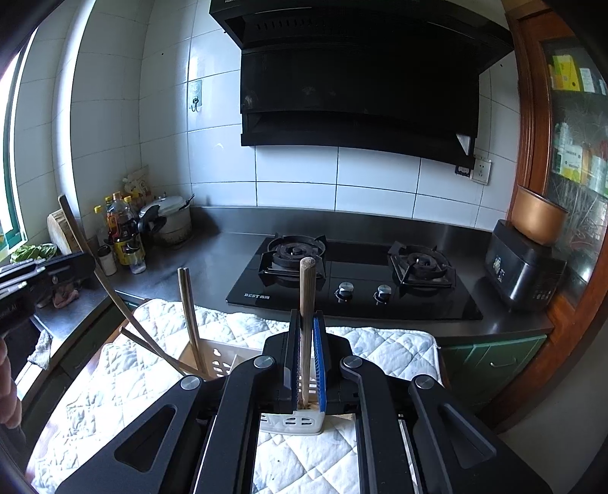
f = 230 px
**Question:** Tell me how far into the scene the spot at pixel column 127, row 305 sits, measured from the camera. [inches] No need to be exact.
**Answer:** 25 inches

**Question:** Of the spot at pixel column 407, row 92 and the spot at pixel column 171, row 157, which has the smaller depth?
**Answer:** the spot at pixel column 407, row 92

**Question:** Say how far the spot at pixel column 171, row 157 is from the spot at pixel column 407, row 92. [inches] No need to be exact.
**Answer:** 41 inches

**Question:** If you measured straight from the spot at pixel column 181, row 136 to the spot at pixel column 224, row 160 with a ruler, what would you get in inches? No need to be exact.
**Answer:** 10 inches

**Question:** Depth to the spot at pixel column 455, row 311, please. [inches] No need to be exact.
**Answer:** 22 inches

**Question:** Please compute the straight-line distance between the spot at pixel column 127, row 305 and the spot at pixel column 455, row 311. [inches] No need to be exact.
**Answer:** 41 inches

